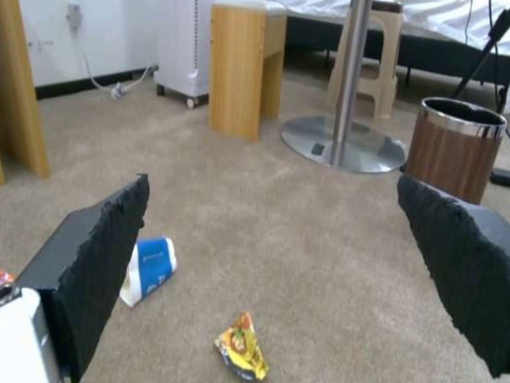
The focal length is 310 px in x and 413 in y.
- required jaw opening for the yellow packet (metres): 0.063
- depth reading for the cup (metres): 0.616
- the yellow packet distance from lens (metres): 0.529
